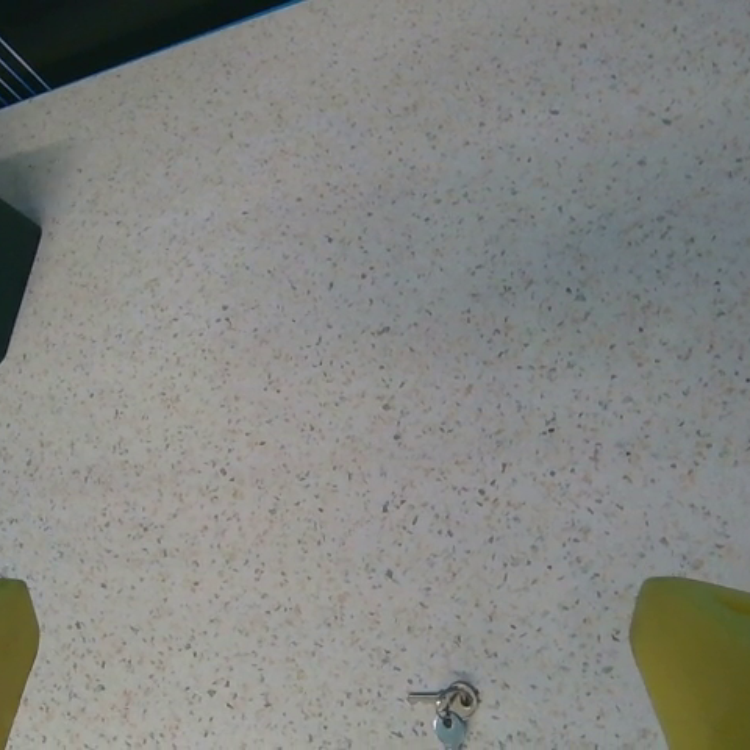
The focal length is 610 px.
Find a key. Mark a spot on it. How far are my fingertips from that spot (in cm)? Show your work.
Where the fingertips would meet: pixel (331, 608), depth ≈ 9.3 cm
Key: pixel (449, 719), depth ≈ 26.2 cm
Ahead = object depth − fingertip depth = 26.2 − 9.3 = 16.9 cm
Right of the fingertips ≈ 5.3 cm
Down from the fingertips ≈ 11.1 cm
Total distance = √(ahead² + right² + down²) = √(16.9² + 5.3² + 11.1²) = 20.9 cm
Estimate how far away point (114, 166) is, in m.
0.481
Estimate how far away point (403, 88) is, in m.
0.391
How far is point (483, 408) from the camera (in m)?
0.303
